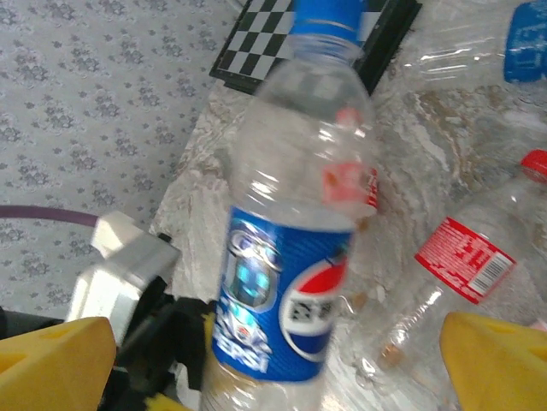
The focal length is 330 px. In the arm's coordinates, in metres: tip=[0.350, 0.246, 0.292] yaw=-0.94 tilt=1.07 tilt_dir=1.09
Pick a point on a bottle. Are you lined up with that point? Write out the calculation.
Bottle: at (302, 173)
Where the gripper would land if it went straight down: (484, 353)
Gap right in the picture ≈ -0.003 m
Gap up in the picture ≈ 0.063 m
Picture right, in the arm's axes = (cos(yaw), sin(yaw)) = (cos(-0.94), sin(-0.94)) = (0.590, -0.808)
Picture up, in the arm's axes = (-sin(yaw), cos(yaw)) = (0.808, 0.590)
Move = gap right * picture right + gap up * picture up = -0.003 * (0.590, -0.808) + 0.063 * (0.808, 0.590) = (0.049, 0.040) m
Goal = tip + move = (0.350, 0.246) + (0.049, 0.040) = (0.399, 0.286) m
Length of the move = sqrt(0.049^2 + 0.040^2) = 0.063 m
Lined up (within 0.02 m)? 0.063 >= 0.02, so no
